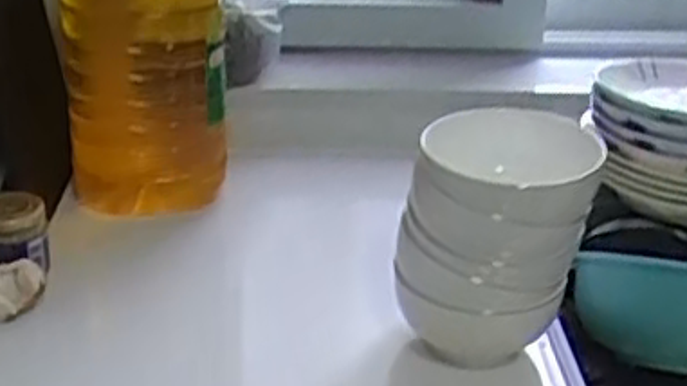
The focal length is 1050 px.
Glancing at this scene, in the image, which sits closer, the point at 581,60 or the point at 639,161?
the point at 639,161

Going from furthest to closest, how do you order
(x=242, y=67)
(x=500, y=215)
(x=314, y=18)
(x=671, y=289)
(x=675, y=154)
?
(x=314, y=18) > (x=242, y=67) > (x=675, y=154) > (x=671, y=289) > (x=500, y=215)

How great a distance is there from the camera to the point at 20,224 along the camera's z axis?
33.59 inches

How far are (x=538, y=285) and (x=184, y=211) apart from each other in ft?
1.208

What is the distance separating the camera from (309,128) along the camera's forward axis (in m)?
1.158

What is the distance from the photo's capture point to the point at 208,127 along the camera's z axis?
3.148ft

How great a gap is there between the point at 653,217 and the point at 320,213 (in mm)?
332

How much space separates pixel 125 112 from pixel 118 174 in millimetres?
64

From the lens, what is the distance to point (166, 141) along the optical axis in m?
0.972

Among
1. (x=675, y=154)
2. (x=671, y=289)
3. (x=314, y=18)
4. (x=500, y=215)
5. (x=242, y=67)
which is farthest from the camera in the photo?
(x=314, y=18)

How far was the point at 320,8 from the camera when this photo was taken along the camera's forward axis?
1.265 metres

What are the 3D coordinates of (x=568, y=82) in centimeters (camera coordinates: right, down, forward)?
(26.6, -13.1, 124.3)

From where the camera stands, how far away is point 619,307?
0.862m

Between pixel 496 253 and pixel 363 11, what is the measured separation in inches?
25.41

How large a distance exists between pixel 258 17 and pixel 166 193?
0.246 metres

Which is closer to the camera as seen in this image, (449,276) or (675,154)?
(449,276)

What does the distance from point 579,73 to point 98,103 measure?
0.585m

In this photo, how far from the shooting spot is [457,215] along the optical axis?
2.370 feet

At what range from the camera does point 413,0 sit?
4.302 ft

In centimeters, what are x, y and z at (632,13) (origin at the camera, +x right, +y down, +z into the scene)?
(40.6, -25.3, 148.3)

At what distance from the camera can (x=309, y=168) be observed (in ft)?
3.637

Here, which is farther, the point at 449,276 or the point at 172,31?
the point at 172,31

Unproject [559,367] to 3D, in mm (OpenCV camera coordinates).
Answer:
(158, 127, 763)
